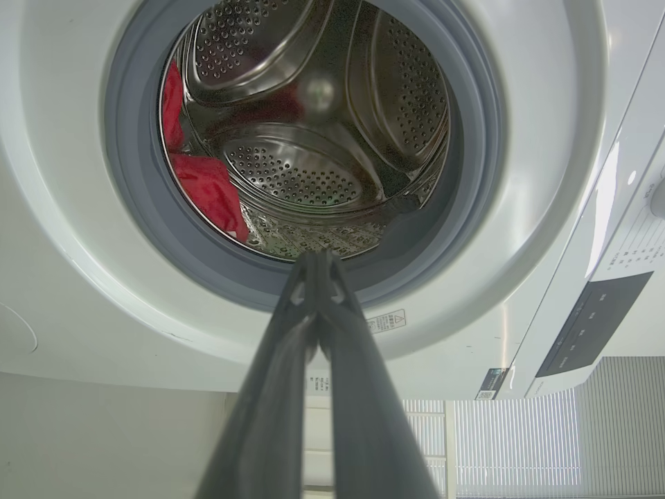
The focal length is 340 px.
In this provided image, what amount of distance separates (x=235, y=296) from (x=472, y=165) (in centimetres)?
27.7

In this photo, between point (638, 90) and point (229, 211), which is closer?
point (638, 90)

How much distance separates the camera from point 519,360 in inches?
16.11

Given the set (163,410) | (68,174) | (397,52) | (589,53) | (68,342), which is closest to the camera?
(589,53)

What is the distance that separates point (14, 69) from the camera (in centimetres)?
25.5

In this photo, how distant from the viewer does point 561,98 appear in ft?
0.855

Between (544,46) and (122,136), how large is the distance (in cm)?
34.3

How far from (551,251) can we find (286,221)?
0.513 m

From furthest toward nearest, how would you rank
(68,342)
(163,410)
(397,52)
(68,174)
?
(163,410), (397,52), (68,342), (68,174)

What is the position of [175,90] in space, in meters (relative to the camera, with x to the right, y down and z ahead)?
(-0.181, -0.183, 0.384)

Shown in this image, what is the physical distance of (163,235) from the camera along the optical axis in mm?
345

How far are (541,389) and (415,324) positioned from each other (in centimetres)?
20.0

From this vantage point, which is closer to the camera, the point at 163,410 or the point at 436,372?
the point at 436,372

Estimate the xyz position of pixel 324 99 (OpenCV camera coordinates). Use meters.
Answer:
(-0.016, -0.275, 0.623)

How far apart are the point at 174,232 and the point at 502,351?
385 mm

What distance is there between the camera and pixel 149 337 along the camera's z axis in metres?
0.403

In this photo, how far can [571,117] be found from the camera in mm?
266

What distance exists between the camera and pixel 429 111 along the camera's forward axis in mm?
610

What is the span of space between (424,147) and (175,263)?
49.2 centimetres

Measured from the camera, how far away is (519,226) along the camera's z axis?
0.323 meters

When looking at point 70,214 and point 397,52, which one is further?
point 397,52

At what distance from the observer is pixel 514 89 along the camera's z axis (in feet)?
0.855

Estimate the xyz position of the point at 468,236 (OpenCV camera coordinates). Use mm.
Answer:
(130, -12, 334)
